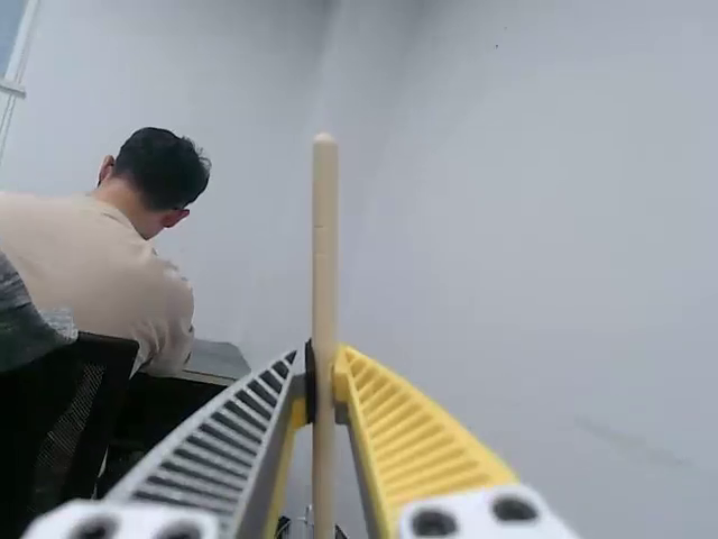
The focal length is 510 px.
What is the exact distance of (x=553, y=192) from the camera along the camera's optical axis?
878mm

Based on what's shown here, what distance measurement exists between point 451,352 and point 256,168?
868 millimetres

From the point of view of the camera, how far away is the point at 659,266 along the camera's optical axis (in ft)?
2.311

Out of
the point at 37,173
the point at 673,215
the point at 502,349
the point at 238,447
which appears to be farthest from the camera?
the point at 37,173

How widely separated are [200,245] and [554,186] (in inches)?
40.24

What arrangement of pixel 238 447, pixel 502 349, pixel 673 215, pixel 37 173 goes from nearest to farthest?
pixel 238 447 < pixel 673 215 < pixel 502 349 < pixel 37 173

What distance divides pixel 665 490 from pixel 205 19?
1.577 meters

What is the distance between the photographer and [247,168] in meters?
1.556

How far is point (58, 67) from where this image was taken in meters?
1.425

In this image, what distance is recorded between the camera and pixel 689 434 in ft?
2.091

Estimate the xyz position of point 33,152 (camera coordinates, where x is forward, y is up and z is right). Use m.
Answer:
(1.408, 0.305, -0.862)

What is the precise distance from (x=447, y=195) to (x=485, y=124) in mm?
167

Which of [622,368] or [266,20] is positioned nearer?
[622,368]

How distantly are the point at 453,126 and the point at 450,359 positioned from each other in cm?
51.4

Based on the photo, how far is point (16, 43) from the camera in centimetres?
138.4

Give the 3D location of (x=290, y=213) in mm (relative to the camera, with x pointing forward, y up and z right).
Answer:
(1567, 151, -175)

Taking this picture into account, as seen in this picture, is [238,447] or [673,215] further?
[673,215]

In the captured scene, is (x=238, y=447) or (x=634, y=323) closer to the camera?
(x=238, y=447)

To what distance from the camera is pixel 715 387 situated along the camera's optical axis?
24.49 inches

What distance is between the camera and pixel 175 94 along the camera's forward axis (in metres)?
1.501

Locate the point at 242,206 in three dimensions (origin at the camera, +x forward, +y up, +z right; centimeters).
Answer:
(155.2, 17.3, -31.6)

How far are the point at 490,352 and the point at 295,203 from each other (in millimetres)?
829

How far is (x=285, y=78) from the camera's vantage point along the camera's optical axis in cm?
158.9
